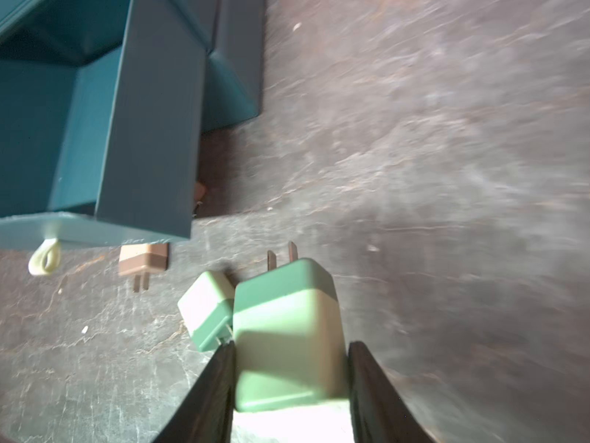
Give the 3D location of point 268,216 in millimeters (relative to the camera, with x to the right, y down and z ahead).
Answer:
(-24, -4, 227)

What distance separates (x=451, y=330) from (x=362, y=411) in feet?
0.36

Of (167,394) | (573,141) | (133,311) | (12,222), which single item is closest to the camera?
(12,222)

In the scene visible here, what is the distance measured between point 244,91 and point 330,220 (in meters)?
0.14

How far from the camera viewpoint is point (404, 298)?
17.1cm

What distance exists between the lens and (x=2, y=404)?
0.972 ft

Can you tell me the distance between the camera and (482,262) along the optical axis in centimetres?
16.0

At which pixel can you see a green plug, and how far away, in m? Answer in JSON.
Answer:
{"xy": [282, 306], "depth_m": 0.088}

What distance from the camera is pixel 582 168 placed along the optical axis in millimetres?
153

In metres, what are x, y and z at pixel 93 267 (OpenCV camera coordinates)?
(-0.248, 0.053, 0.301)

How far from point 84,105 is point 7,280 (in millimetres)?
321

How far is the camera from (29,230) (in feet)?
0.45

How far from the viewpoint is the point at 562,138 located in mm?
161

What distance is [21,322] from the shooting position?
327 mm

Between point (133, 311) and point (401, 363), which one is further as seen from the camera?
point (133, 311)

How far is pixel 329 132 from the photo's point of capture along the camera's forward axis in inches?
8.92

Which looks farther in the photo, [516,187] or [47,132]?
[47,132]
